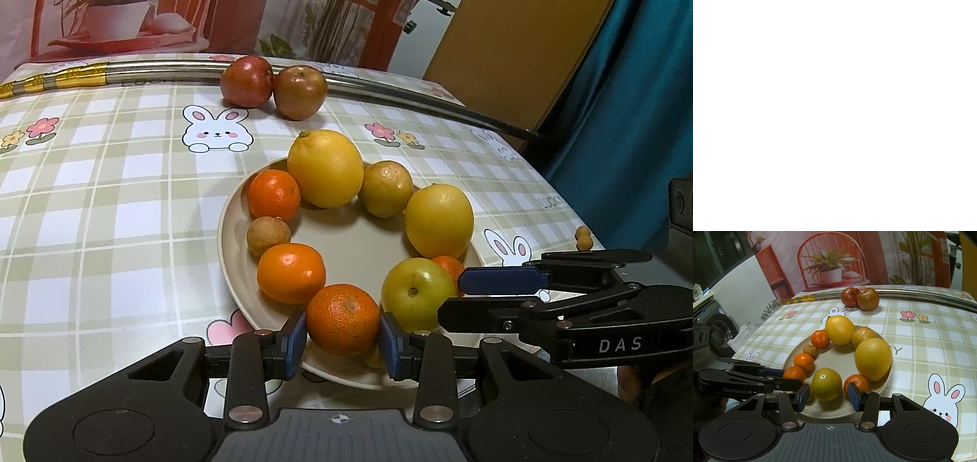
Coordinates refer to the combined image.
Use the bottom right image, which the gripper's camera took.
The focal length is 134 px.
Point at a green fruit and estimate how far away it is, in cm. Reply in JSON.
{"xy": [826, 383], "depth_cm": 14.4}
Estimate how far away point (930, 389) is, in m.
0.155
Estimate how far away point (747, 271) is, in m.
1.003
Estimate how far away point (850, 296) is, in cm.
34.9
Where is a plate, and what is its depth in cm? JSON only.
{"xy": [835, 411], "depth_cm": 15.9}
